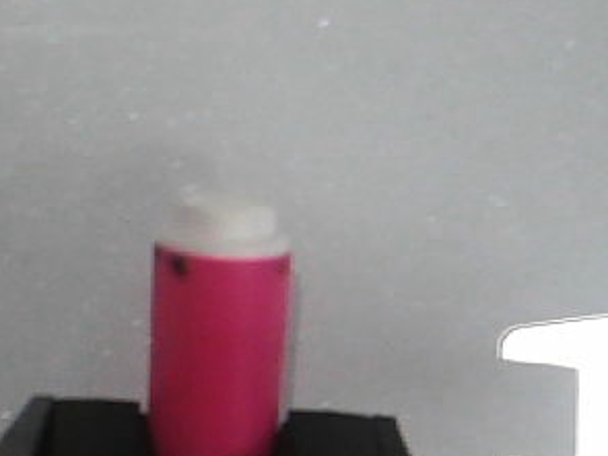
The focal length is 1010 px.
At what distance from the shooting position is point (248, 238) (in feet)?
0.335

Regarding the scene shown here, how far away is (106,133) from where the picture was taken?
0.454 feet

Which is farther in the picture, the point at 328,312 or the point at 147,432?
the point at 328,312

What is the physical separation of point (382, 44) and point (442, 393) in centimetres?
5.0

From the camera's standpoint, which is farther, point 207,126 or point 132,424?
point 207,126

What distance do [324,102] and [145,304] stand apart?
0.124ft

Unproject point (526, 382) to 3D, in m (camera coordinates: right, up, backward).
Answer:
(0.032, -0.022, -0.149)

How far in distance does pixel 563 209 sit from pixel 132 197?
6.1 centimetres

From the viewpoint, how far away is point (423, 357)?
0.483 ft

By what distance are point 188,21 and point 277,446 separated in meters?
0.060

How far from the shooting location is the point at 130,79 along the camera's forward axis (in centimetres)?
13.8

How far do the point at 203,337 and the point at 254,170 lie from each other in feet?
0.143

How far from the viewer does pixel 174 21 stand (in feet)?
0.453

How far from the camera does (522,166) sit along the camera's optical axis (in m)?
0.146

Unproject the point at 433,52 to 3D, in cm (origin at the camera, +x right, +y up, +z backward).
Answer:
(1.8, 2.4, -14.2)

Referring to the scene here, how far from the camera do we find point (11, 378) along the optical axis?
5.55 inches

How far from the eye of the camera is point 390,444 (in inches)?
4.33

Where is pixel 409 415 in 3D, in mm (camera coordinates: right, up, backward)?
(15, -27, -148)

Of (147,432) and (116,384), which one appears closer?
(147,432)

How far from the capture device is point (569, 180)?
0.147 m
